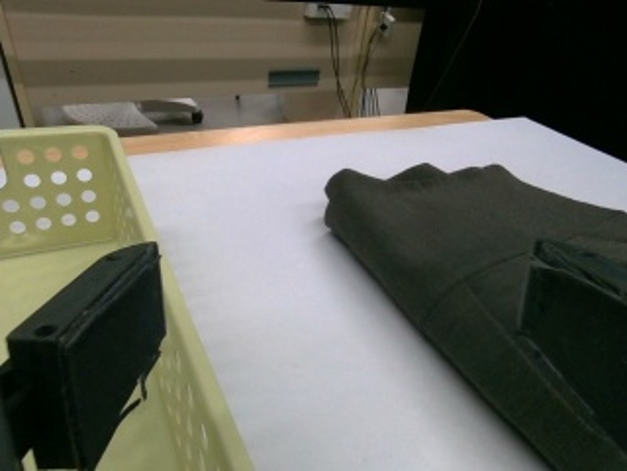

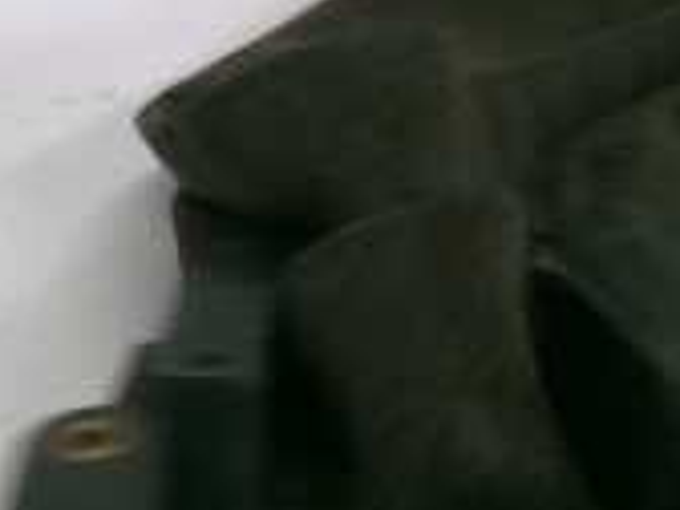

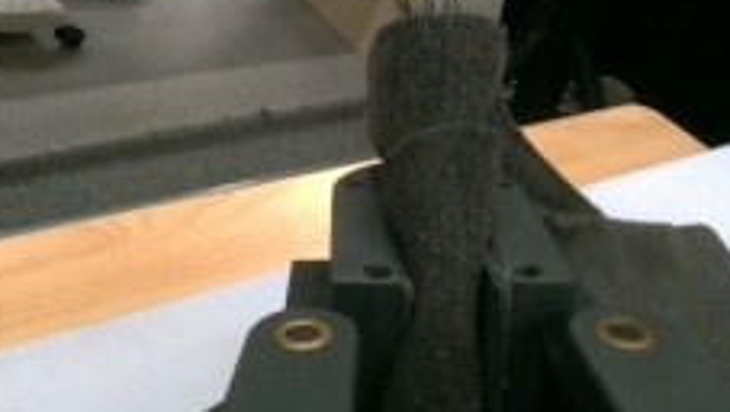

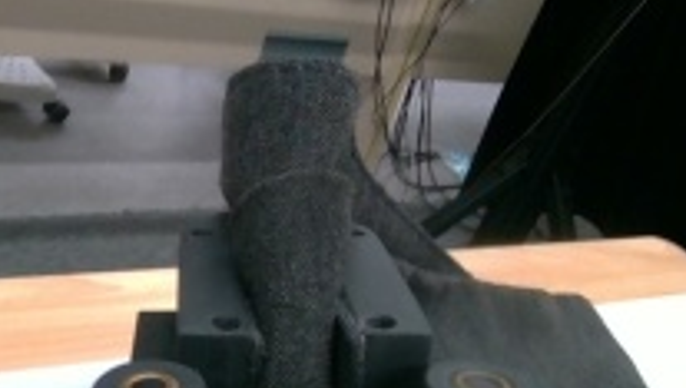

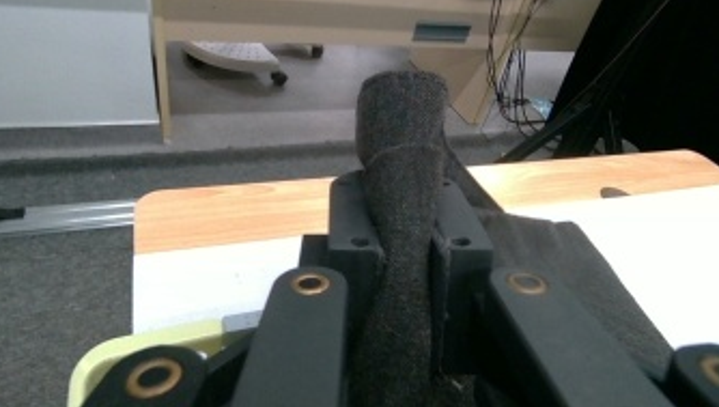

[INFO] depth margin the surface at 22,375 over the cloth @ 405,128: 75.5 cm.
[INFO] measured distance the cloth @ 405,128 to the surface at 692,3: 163.1 cm.
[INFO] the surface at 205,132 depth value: 150.3 cm.
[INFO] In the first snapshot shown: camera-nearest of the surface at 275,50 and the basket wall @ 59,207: The basket wall @ 59,207.
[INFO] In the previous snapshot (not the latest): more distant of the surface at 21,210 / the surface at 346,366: The surface at 21,210.
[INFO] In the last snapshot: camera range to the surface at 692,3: 131.9 cm.
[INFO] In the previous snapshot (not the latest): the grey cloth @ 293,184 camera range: 9.5 cm.
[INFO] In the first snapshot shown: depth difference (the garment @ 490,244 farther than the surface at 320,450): 9.0 cm.
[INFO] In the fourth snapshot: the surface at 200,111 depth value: 205.5 cm.
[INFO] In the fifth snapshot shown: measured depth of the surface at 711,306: 44.1 cm.
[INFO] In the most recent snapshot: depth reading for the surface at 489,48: 163.6 cm.
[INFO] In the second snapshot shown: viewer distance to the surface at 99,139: 12.9 cm.
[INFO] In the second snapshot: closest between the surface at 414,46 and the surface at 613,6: The surface at 414,46.
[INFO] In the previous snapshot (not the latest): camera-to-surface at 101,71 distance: 205.1 cm.
